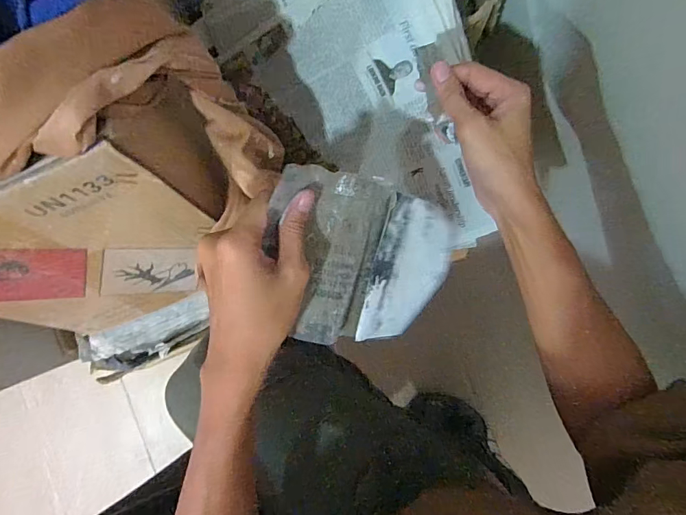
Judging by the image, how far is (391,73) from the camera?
1.397 feet

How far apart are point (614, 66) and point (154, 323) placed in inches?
24.18

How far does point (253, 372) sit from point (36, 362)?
41.1cm

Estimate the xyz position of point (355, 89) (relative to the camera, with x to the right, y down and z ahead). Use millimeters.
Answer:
(13, -183, 449)

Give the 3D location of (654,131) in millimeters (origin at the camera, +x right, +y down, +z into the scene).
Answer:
(269, -109, 356)

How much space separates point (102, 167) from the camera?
0.29 metres

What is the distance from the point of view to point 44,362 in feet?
1.77

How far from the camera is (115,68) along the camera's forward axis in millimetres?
256

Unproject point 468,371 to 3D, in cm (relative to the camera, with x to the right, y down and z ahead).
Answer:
(21.4, 19.4, 71.4)

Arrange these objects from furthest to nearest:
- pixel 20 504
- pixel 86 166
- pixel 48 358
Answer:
pixel 20 504 → pixel 48 358 → pixel 86 166

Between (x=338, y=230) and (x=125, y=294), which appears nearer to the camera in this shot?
(x=338, y=230)

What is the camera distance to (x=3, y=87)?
235mm

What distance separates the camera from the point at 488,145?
0.32 m

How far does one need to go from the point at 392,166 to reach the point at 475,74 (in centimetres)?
16.2

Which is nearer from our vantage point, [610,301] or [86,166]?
[86,166]

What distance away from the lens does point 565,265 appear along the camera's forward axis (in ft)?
1.09

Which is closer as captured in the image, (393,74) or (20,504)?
(393,74)

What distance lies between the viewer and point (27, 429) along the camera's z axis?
817mm

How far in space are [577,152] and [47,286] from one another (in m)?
0.58

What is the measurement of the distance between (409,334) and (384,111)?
418 mm

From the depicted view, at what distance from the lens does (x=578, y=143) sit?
47.8cm

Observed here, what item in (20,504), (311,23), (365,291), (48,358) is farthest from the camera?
(20,504)

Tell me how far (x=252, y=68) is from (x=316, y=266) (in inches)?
11.04
